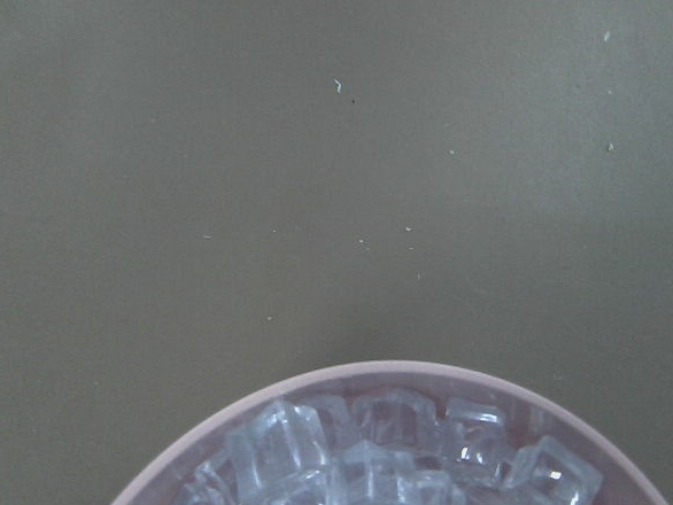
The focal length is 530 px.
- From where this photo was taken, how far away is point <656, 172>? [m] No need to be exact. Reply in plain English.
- I'd estimate 0.29 m.
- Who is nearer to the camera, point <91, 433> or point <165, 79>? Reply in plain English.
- Point <91, 433> is the nearer one.
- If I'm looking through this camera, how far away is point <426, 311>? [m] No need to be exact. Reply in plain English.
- 0.26 m, roughly.
